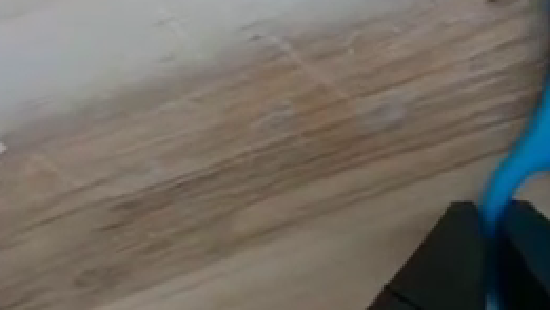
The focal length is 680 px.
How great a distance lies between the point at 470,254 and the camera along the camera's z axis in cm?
8.2

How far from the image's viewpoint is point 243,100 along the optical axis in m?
0.105

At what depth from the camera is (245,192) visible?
107mm

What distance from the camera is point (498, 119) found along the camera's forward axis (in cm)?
10.3

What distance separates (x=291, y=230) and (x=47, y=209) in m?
0.035

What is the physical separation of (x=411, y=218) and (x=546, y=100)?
0.092 feet

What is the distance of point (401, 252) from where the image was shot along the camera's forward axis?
0.107m

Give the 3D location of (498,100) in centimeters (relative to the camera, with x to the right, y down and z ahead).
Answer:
(3.5, -0.9, 10.3)

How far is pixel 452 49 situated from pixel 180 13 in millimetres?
41

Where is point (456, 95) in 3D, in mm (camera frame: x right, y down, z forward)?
(28, -9, 103)

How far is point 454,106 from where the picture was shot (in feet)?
0.340

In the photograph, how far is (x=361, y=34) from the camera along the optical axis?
0.339ft

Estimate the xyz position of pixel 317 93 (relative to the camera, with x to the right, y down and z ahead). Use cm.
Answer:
(0.7, -0.9, 10.5)

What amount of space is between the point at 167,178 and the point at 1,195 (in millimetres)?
23

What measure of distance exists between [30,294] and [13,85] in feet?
0.100

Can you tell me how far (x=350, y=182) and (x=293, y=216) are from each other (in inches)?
0.40

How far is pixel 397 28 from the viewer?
4.04 inches

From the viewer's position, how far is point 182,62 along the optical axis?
0.105 meters
